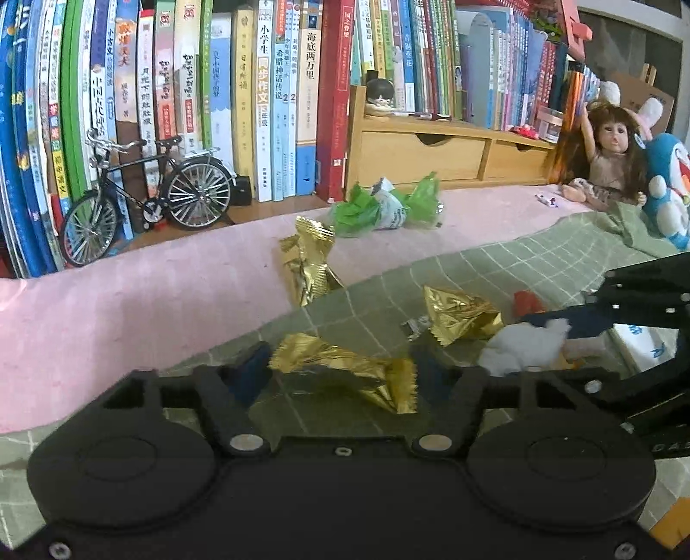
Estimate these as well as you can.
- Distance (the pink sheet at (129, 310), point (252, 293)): 87 millimeters
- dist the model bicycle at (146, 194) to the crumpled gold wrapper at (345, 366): 239 millimeters
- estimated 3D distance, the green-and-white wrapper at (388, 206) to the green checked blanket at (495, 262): 107 millimeters
